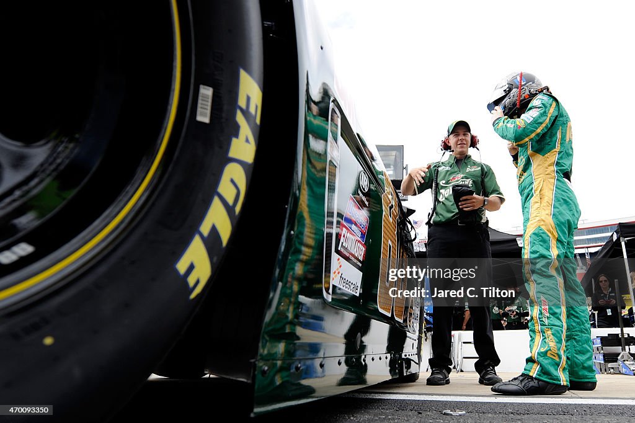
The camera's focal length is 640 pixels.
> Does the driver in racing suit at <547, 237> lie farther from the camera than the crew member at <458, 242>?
No
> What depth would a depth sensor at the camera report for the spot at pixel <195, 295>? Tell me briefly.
The depth is 1.51 m.
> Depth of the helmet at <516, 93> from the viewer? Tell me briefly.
Roughly 3.43 m from the viewpoint.
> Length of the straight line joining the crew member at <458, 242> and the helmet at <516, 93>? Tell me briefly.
0.97 m
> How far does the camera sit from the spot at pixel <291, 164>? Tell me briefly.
Its depth is about 1.71 m.
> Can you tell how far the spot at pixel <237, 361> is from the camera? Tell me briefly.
Estimated at 1.68 m.
